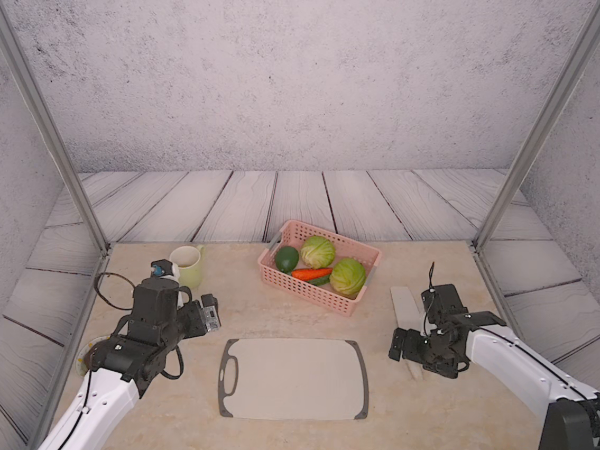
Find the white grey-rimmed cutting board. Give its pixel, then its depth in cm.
(322, 378), 94.7 cm
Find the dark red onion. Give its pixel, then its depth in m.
(89, 357), 0.919 m
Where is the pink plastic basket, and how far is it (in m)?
(291, 233), 1.216 m
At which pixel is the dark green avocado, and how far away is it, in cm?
(286, 259), 114.9 cm
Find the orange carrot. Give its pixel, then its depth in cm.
(302, 275), 112.8 cm
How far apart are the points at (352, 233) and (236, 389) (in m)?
0.60
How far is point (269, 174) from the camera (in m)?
1.08
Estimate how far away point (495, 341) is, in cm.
58.4
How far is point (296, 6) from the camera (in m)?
0.79
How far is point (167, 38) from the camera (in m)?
0.84
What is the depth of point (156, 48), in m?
0.85
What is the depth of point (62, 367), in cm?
101.5
